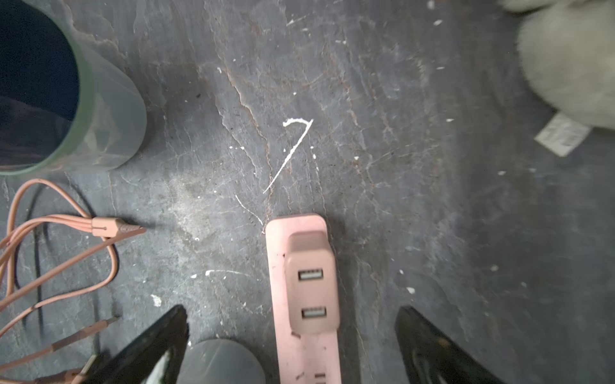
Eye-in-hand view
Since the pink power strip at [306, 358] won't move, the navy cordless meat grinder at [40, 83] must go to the right in the image to meet it.
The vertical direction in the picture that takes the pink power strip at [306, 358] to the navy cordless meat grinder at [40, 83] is up.
